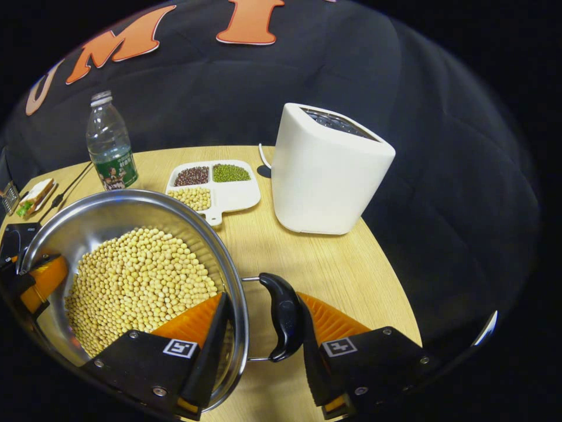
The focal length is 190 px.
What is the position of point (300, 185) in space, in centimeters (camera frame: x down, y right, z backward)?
(-2.8, 1.9, -18.3)

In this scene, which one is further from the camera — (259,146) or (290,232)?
(259,146)

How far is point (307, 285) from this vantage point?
0.17 metres

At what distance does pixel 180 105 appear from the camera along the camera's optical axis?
1.236 feet

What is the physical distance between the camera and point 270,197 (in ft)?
0.91

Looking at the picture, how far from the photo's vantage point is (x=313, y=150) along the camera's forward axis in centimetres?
15.7

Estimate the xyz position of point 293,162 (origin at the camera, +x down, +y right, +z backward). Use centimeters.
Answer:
(-5.3, 1.3, -17.8)

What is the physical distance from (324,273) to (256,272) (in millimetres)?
71

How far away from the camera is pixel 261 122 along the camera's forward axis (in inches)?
18.57

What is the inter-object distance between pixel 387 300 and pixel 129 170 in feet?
1.11

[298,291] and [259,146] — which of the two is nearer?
[298,291]

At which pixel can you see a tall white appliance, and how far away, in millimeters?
(326, 170), 168 millimeters

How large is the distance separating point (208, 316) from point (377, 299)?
6.83 inches

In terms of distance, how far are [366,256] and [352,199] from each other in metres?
0.09

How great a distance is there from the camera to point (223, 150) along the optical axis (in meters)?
0.41

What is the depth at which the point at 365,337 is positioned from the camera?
6.2 cm

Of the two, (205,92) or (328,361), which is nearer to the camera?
(328,361)

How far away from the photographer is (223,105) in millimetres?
413

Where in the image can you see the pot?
(127, 211)
